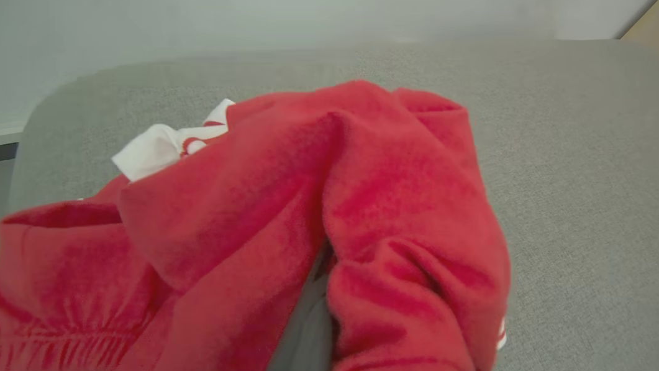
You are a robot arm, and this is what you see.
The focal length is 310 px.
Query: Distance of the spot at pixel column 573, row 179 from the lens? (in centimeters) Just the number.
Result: 25.6
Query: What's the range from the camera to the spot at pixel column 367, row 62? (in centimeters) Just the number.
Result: 32.6
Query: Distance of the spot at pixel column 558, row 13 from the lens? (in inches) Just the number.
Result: 24.1
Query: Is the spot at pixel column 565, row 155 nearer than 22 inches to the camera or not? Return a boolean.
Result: true
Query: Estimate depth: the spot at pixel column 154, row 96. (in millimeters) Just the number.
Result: 281
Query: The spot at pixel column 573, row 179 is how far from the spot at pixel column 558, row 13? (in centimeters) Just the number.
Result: 56.4
